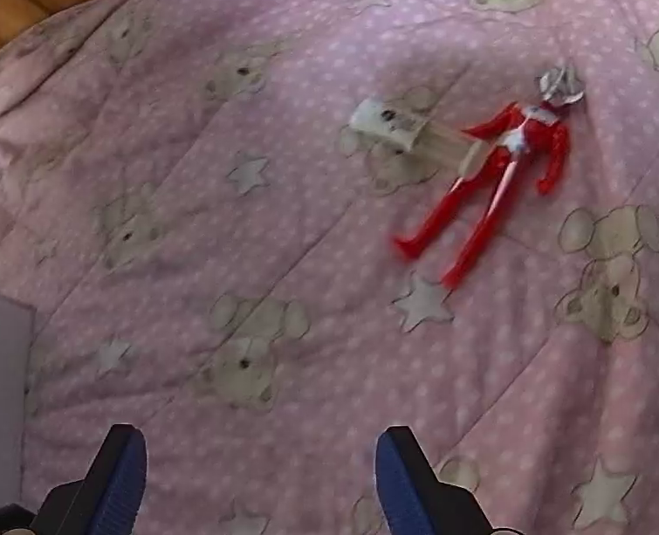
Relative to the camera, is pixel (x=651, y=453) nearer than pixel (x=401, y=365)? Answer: Yes.
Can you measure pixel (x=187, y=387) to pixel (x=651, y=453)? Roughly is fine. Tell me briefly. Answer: Estimated: 0.22 m.
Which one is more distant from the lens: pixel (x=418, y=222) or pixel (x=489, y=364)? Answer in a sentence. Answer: Pixel (x=418, y=222), it's more distant.
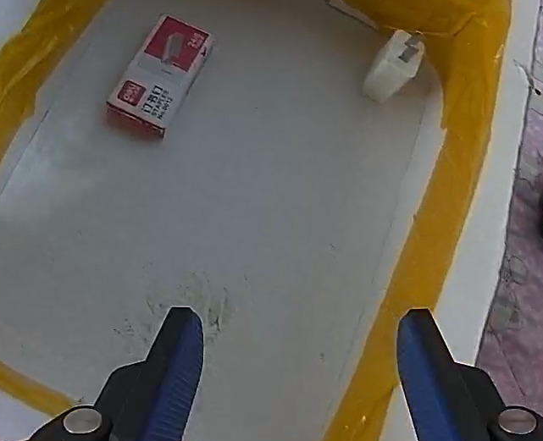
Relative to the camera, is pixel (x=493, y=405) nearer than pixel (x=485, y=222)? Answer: Yes.
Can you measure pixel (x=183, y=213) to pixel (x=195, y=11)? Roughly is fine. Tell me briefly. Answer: Estimated: 0.13 m.
